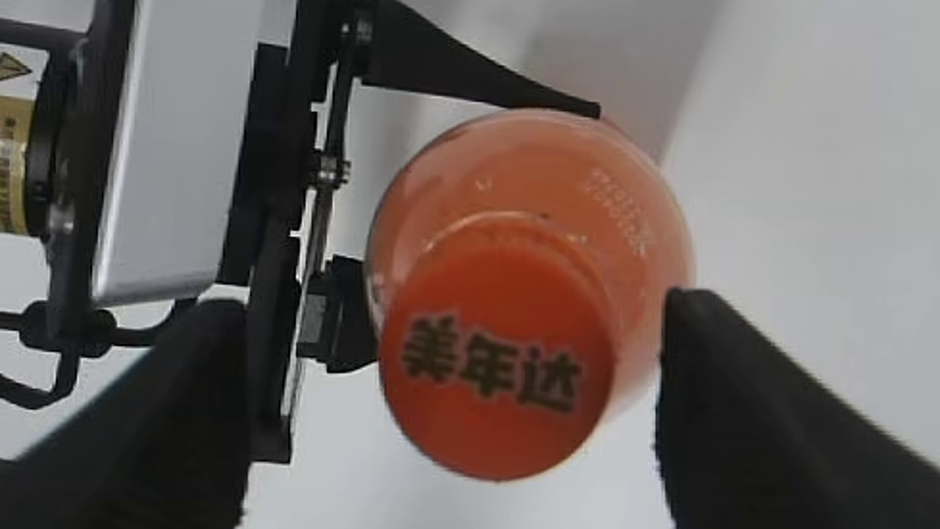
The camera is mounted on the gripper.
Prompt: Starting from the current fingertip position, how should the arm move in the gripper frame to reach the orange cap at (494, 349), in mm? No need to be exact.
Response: right: 4 / up: 7 / back: 7

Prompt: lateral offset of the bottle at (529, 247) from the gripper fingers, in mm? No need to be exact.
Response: right: 9

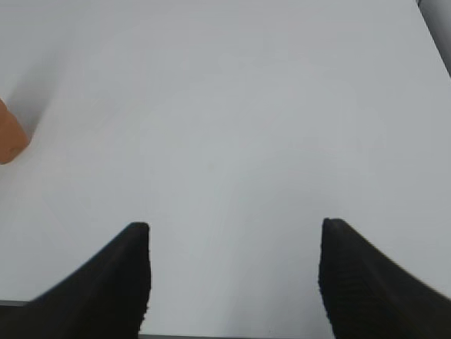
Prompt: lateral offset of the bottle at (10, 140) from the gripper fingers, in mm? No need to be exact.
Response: left: 255

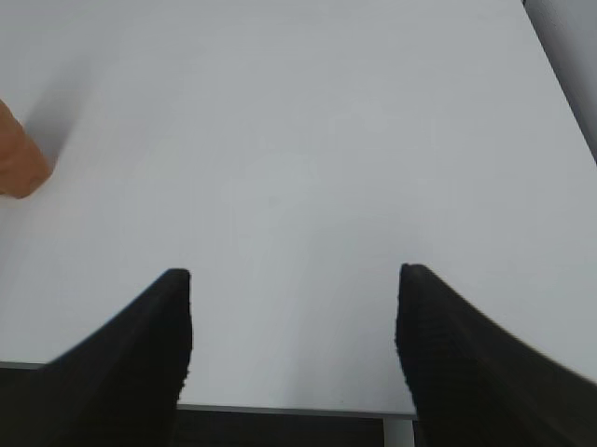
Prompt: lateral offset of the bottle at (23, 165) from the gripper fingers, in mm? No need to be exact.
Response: left: 250

